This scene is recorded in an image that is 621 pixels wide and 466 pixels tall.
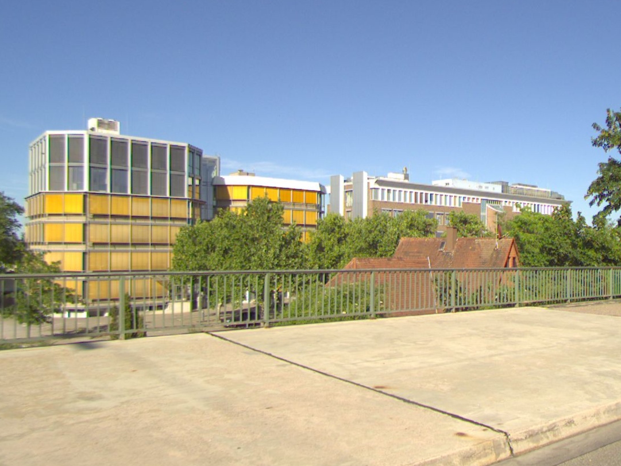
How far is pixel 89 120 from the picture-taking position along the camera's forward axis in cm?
8330

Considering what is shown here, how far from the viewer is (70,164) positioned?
7706 centimetres

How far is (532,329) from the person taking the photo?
9470 mm

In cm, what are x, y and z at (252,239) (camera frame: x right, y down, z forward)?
(-559, 69, 5894)

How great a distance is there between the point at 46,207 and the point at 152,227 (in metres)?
12.4

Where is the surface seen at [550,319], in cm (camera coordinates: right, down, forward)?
(482, 167, 1088)

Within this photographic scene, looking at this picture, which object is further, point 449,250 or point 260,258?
point 260,258

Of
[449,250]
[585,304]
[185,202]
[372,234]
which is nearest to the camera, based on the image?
[585,304]

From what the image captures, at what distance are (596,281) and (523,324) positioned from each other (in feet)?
22.8

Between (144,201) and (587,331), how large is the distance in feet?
249

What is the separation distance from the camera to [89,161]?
3027 inches

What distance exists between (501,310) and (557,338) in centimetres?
386

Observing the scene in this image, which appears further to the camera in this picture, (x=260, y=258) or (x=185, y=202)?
(x=185, y=202)

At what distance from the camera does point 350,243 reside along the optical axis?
7566 cm

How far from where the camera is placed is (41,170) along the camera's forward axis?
261 ft

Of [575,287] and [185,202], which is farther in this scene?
[185,202]

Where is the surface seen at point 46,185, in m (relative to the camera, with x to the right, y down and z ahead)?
(-32.54, -5.59, 77.54)

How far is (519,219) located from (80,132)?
188 ft

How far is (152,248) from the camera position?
263ft

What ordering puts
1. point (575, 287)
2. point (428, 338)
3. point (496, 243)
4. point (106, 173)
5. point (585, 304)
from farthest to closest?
1. point (106, 173)
2. point (496, 243)
3. point (575, 287)
4. point (585, 304)
5. point (428, 338)

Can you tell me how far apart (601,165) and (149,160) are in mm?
63103

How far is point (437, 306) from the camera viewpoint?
11988mm

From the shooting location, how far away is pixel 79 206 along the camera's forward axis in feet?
250
